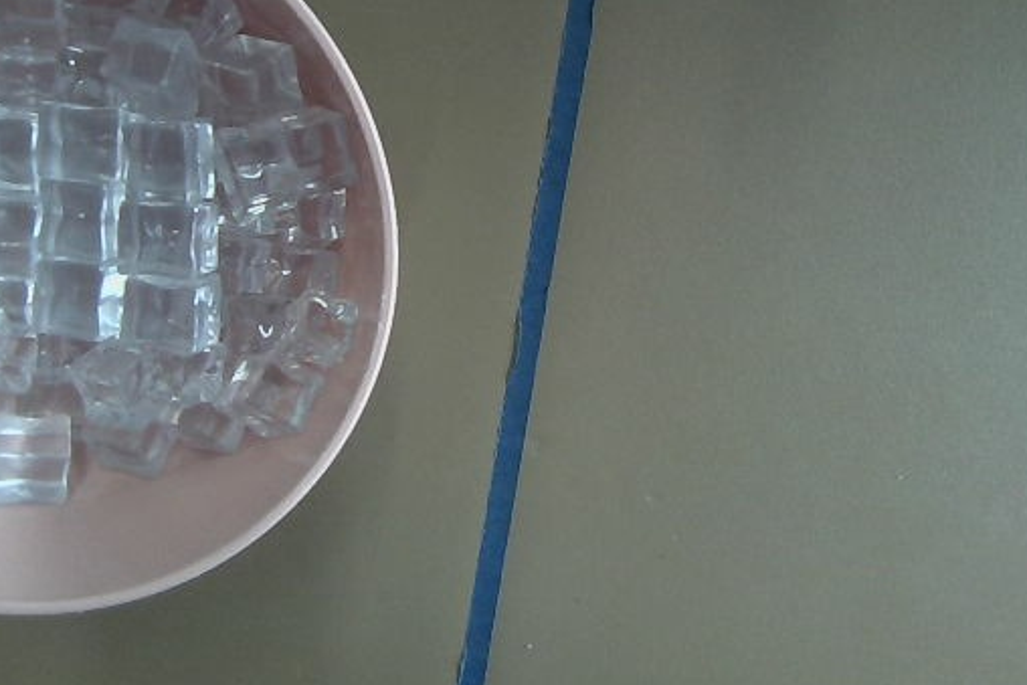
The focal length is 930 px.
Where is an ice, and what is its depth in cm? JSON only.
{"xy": [25, 459], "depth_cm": 29.4}
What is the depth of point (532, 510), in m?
0.36
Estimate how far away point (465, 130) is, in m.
0.34
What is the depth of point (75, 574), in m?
0.27
